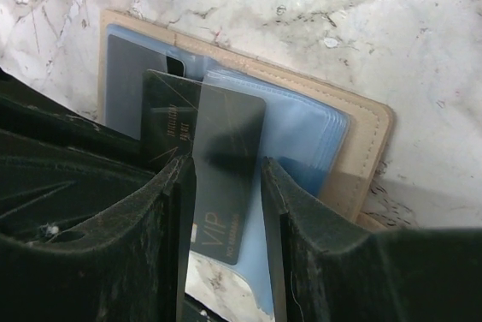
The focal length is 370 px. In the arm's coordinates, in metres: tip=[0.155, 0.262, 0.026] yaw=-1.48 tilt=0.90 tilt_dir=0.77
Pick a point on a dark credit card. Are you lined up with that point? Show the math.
Dark credit card: at (202, 120)
Where the gripper would land if lowered straight down: (236, 162)
Error right in the image: about -0.016 m
Error up in the image: about 0.015 m
Image right, in the arm's axes = (cos(yaw), sin(yaw)) = (cos(-1.48), sin(-1.48)) = (0.091, -0.996)
Image up, in the arm's axes = (-sin(yaw), cos(yaw)) = (0.996, 0.091)
Move = error right * image right + error up * image up = -0.016 * (0.091, -0.996) + 0.015 * (0.996, 0.091) = (0.013, 0.017) m
New position = tip + move = (0.155, 0.262) + (0.013, 0.017) = (0.168, 0.279) m
Distance to move = sqrt(0.013^2 + 0.017^2) = 0.021 m
Lined up (within 0.02 m)? 0.021 >= 0.02, so no
